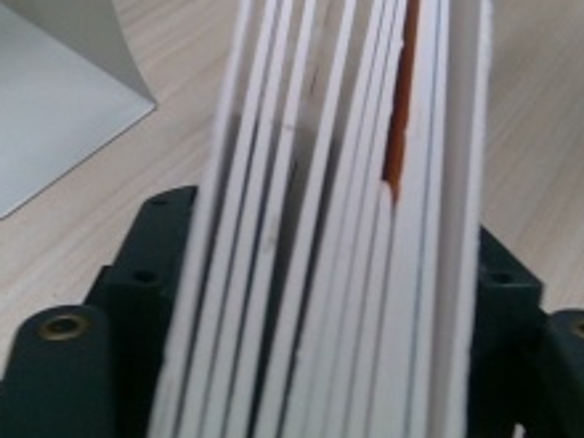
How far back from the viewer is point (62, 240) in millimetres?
186

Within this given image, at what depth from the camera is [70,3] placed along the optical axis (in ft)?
0.732

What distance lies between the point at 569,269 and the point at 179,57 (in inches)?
7.08

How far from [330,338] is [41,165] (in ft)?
0.559

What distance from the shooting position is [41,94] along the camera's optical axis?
22.3 cm

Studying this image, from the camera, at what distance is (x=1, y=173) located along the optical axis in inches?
7.74

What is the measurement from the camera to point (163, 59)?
24.9cm

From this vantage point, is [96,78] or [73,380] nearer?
[73,380]

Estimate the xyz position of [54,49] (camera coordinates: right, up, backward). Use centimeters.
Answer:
(-10.3, 7.3, -24.0)

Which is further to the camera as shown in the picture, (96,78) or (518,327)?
(96,78)

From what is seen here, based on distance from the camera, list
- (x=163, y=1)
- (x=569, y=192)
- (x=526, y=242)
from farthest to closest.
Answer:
(x=163, y=1) → (x=569, y=192) → (x=526, y=242)

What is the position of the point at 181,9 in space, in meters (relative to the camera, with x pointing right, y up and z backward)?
(-0.054, 0.102, -0.274)

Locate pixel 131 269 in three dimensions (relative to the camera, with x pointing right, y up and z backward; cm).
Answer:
(-2.2, -0.7, -7.8)

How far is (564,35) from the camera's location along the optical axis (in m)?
0.319

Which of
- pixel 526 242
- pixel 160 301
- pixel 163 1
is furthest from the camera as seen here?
pixel 163 1

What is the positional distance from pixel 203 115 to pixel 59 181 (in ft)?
0.210

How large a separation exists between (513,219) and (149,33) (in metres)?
0.175

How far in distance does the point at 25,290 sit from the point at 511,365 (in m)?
0.146

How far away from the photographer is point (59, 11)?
230mm

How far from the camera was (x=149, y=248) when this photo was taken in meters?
0.084

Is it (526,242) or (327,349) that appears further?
(526,242)

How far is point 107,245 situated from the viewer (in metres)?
0.188

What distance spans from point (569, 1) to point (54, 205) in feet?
1.017
